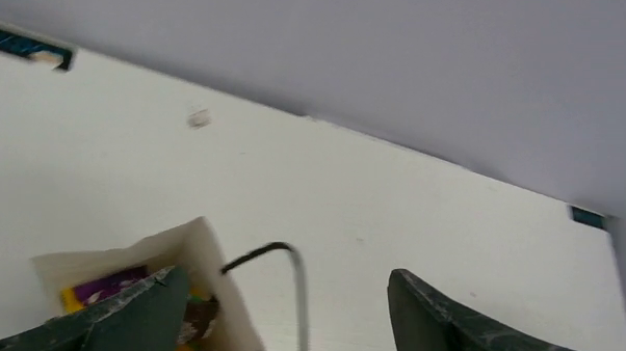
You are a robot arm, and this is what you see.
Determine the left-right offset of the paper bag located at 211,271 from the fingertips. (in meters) 0.054 metres to the left.
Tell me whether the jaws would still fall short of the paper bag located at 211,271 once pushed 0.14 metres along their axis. No.
